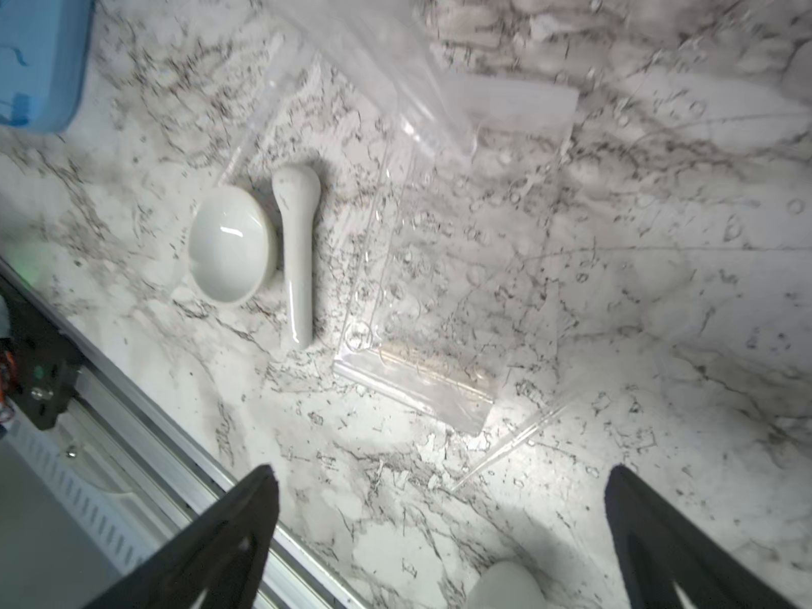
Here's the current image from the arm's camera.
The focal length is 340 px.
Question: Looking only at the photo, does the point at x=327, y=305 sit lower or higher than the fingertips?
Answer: The point at x=327, y=305 is higher in the photo.

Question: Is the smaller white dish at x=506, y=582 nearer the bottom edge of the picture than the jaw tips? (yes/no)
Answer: Yes.

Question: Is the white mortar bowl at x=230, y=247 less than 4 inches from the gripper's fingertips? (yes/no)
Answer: No

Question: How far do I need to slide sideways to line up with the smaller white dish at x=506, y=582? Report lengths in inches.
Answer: 1.2 inches right, approximately.

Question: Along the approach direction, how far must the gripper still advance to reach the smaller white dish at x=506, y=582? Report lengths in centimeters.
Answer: 2.4 centimeters in the pointing direction.

